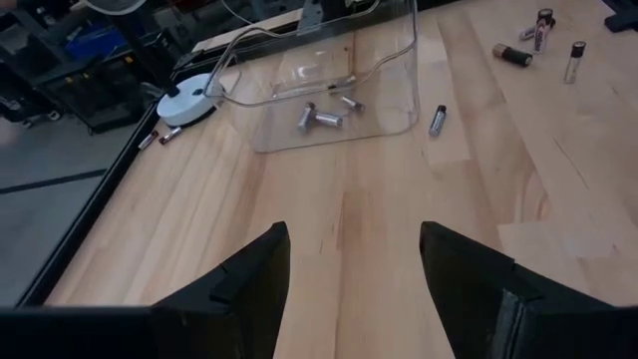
Moving sideways, through which edge could the dark Duracell battery seen at (514, 56) leave the frame only after the longer trip: right or left? Answer: left
Looking from the bottom of the picture upward, is the dark Duracell battery seen at (514, 56) seen earlier than the small silver battery seen at (440, 116)? Answer: no
